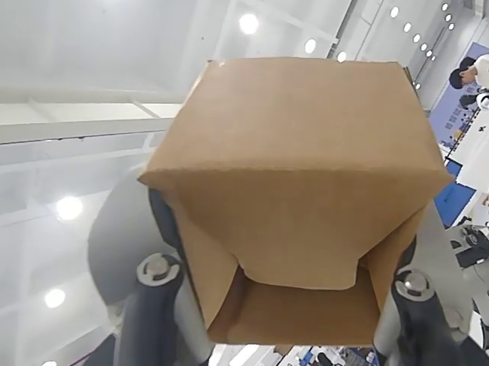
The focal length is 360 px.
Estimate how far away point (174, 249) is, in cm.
9.0
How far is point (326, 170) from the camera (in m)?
0.090
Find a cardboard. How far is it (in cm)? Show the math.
Pixel: (296, 174)
Edge pixels: (167, 201), (431, 201)
Size in the image = 431 - 167 = 264 px
Physical size ≈ 7.3 cm
Depth = focal length · physical size / size in the image = 360 · 7.3 / 264 = 10.0 cm
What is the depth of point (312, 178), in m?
0.092
